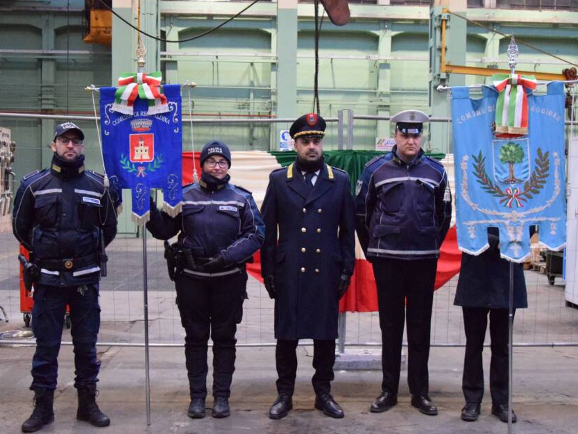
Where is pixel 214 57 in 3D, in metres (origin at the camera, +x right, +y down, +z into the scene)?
(-2.48, -5.28, 24.62)

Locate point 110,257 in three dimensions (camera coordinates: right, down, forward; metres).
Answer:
(-3.30, 0.74, 13.88)

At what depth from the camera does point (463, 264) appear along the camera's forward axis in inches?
218

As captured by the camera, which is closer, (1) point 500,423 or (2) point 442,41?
(1) point 500,423

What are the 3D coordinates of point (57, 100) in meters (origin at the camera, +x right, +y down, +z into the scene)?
(-8.06, -4.06, 26.09)

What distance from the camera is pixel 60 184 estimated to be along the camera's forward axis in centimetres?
525

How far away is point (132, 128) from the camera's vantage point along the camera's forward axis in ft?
17.7

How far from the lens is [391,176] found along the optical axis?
5566mm

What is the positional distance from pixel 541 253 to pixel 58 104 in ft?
60.3

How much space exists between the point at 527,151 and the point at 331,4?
3485mm

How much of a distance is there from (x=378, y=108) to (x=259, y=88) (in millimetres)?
4082

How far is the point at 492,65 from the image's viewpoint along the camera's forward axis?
24.7 metres

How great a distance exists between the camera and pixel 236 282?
5.52 meters

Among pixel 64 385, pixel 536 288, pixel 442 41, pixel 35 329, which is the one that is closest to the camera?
pixel 35 329

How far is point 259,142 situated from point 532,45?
1012 centimetres

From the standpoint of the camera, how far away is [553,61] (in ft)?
82.4

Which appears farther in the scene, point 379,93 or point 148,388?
point 379,93

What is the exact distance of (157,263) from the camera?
14.8m

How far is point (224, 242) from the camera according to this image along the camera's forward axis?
5445 millimetres

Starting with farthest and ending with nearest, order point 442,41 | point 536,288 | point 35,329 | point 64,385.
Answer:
point 442,41, point 536,288, point 64,385, point 35,329

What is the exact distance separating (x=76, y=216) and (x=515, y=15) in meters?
22.6

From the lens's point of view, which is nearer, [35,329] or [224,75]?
[35,329]

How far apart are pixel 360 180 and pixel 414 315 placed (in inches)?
43.8
